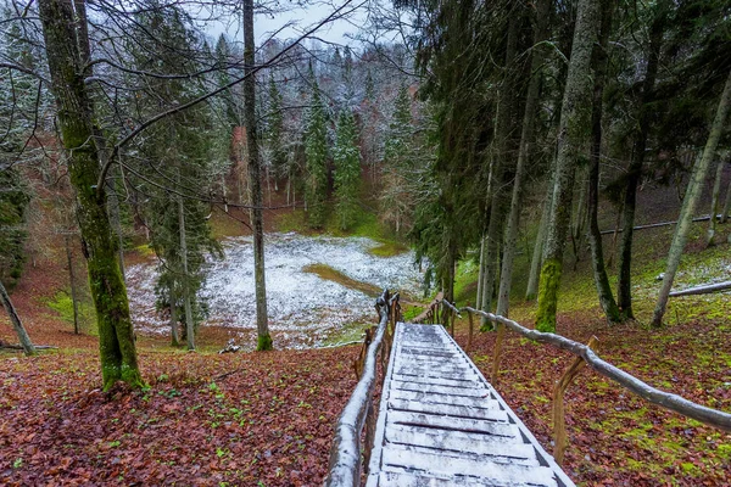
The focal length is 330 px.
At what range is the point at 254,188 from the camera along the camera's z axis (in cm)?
899

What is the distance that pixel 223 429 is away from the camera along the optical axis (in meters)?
4.41

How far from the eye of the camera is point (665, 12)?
7242 mm

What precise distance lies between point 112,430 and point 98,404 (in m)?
0.82

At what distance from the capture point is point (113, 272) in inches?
192

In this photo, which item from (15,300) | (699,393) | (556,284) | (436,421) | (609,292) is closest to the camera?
(436,421)

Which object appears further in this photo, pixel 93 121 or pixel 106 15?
pixel 93 121

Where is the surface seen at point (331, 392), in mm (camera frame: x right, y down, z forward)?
(-576, 2565, 5660)

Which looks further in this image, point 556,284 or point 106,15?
point 556,284

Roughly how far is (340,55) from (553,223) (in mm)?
5652

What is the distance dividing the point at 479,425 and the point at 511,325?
1717 mm

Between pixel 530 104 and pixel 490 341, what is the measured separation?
6140 mm

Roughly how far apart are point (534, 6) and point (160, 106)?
8035 millimetres

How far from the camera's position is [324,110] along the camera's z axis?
15.0ft

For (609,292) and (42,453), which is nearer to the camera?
(42,453)

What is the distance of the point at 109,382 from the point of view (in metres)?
4.98

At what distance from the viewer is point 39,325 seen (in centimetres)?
1642

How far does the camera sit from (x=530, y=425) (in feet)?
13.3

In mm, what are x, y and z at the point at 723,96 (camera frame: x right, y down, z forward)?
(6969, -2861, 6418)

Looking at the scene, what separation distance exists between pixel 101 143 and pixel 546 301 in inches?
342

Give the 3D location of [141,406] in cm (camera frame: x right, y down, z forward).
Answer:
(-324, 236, 478)

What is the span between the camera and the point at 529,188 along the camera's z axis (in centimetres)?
1155

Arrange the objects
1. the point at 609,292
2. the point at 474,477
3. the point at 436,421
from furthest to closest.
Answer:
the point at 609,292 > the point at 436,421 > the point at 474,477
